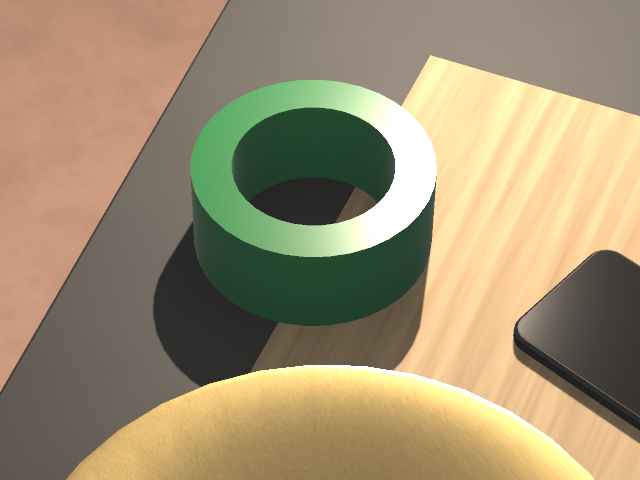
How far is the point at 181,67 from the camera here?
209.3 centimetres

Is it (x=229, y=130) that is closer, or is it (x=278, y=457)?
(x=278, y=457)

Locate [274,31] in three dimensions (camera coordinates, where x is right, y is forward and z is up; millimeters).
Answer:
(-24, 1110, 110)

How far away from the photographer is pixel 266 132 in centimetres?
100.5

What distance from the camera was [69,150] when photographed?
79.32 inches

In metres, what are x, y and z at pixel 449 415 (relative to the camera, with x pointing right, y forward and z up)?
(0.057, 0.924, -0.077)

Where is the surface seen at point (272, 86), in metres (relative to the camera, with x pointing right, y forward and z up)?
(-0.023, 1.012, 0.074)

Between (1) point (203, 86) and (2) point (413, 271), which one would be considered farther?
(1) point (203, 86)

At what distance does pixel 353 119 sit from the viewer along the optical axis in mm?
1002

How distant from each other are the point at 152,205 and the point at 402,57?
16.3 centimetres

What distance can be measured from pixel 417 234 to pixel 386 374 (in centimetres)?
7.1

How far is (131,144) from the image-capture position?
6.630ft

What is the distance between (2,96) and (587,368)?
1211mm

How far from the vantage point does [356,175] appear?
1.028m

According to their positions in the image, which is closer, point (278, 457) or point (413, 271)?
point (278, 457)

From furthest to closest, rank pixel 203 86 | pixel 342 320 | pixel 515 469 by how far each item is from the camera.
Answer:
pixel 203 86
pixel 342 320
pixel 515 469

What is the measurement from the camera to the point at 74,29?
2129 millimetres

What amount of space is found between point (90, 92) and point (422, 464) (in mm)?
1211

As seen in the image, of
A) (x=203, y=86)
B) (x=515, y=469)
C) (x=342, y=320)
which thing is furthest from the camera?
(x=203, y=86)

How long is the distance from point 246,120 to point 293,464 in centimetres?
17.6

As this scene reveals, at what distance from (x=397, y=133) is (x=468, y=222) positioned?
0.061 metres

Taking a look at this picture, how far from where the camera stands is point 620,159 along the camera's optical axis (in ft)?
3.440

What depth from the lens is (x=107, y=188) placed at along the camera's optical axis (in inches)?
78.03
